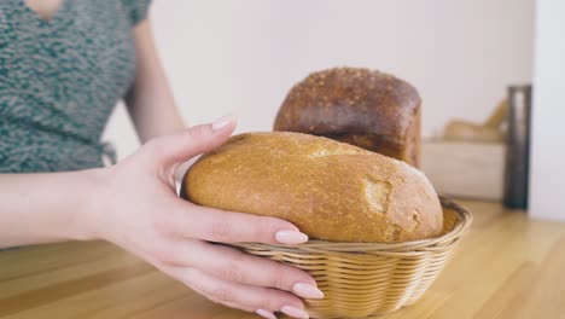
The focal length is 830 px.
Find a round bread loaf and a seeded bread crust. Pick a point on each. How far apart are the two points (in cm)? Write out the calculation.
Round bread loaf: pixel (316, 187), depth ~ 54.4 cm
Seeded bread crust: pixel (356, 111), depth ~ 74.0 cm
Gap in the image plane ~ 7.5 cm
Depth gap = 74.0 - 54.4 = 19.6 cm
Straight-line distance = sqrt(gap in the image plane**2 + depth gap**2) = sqrt(7.5**2 + 19.6**2) = 21.0 cm
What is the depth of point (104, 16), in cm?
92.1
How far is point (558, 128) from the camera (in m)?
1.058
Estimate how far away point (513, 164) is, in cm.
115.7
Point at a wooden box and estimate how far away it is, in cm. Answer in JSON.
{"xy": [465, 168], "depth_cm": 122.6}
